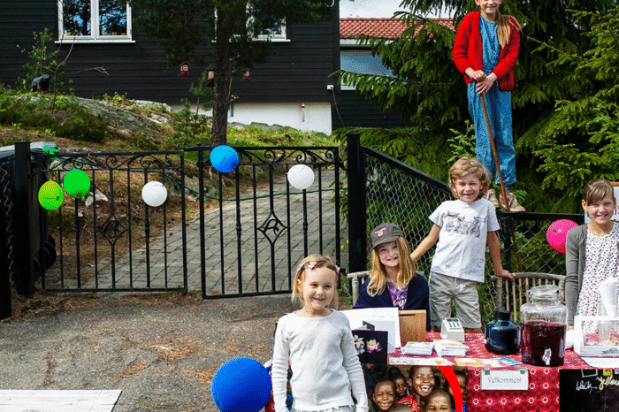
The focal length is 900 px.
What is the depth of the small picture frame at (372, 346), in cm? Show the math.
Edges: (364, 322), (364, 365)
Actual span ≈ 18.4 cm
Span in the image = 365 - 322 = 43 px
Depth = focal length · actual span / span in the image = 900 · 18.4 / 43 = 385.1 cm
